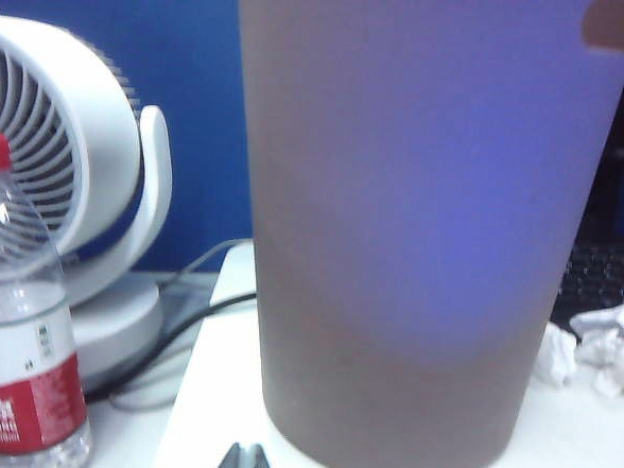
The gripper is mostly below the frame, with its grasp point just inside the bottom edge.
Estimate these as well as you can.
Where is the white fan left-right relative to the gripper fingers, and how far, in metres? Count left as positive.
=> 0.179
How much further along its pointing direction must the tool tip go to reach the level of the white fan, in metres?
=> 0.284
